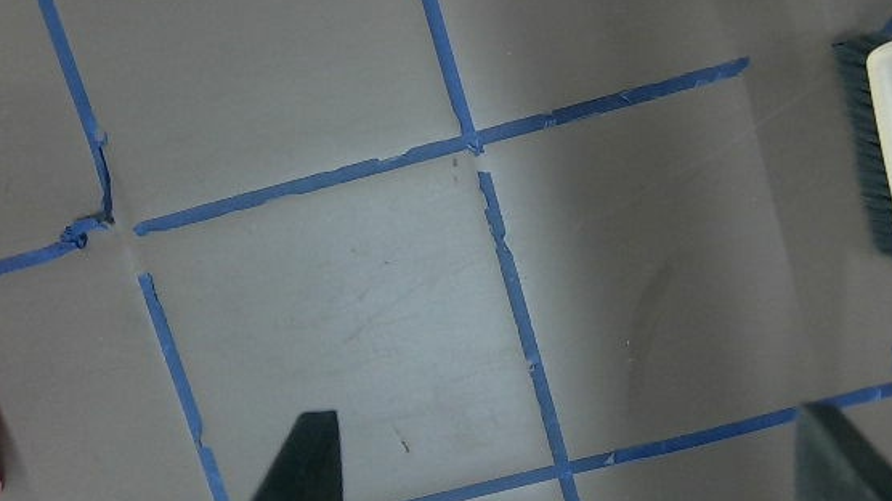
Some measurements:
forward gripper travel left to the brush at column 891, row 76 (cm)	27.0
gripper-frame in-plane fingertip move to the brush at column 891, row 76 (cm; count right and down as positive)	[20.3, -7.5]
